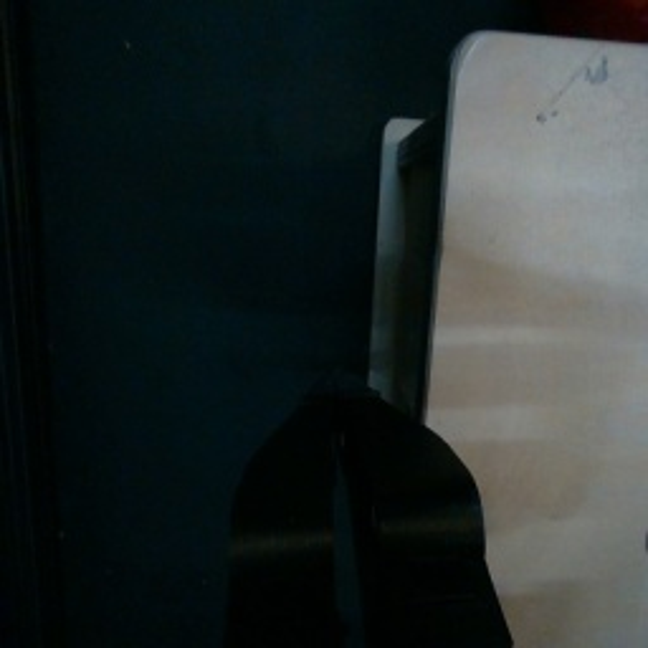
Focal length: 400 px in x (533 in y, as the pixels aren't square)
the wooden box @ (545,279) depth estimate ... 11.1 centimetres
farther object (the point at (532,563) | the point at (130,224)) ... the point at (130,224)
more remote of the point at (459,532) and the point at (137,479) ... the point at (137,479)
